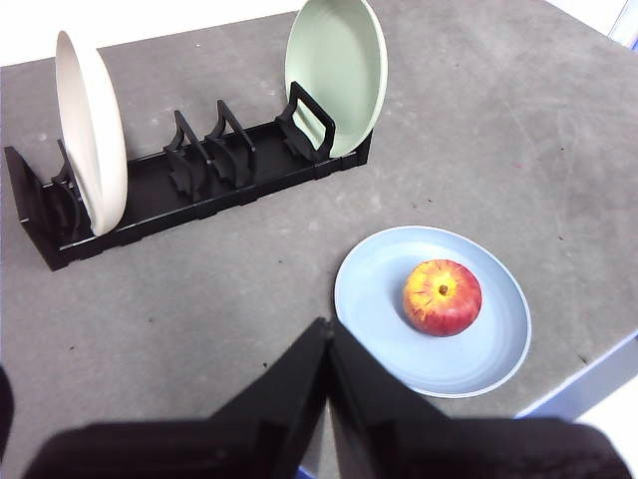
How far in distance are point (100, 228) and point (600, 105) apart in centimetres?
76.8

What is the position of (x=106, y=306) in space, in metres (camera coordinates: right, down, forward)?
(-0.221, 0.067, 0.456)

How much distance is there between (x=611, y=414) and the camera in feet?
1.39

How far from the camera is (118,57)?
0.73 meters

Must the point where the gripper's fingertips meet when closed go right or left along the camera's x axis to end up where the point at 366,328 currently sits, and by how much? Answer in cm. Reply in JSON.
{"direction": "right", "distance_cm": 3.9}

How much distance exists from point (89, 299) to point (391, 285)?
0.31m

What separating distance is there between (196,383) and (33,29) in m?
0.62

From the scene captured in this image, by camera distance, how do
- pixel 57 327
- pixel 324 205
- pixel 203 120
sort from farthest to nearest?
pixel 203 120
pixel 324 205
pixel 57 327

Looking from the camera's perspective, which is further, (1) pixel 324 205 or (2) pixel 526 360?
(1) pixel 324 205

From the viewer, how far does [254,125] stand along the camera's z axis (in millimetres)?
656

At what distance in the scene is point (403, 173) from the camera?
2.009 feet

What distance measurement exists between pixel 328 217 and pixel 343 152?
0.282 ft

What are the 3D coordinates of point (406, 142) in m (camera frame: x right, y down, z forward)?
(0.115, -0.141, 0.654)

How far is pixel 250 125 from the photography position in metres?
0.66

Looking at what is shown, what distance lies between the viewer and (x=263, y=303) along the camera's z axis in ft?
1.55

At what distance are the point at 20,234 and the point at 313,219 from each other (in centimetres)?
32.7

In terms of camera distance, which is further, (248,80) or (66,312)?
(248,80)

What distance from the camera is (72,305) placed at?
17.87 inches

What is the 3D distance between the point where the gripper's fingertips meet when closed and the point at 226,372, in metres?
0.33

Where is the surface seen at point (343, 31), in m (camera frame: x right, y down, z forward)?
(0.021, -0.256, 0.558)

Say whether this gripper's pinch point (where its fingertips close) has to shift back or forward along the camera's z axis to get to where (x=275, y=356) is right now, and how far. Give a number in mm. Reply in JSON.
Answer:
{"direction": "forward", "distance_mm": 314}

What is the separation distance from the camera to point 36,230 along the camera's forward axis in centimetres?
43.2

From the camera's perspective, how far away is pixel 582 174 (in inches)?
25.09

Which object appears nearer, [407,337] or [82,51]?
[82,51]

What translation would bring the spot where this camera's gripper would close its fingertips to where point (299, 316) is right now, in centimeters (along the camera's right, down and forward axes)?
(-2.9, 5.0, 34.3)

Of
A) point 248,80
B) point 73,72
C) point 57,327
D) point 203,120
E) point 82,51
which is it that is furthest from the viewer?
point 248,80

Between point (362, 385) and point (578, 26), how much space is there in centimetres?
107.9
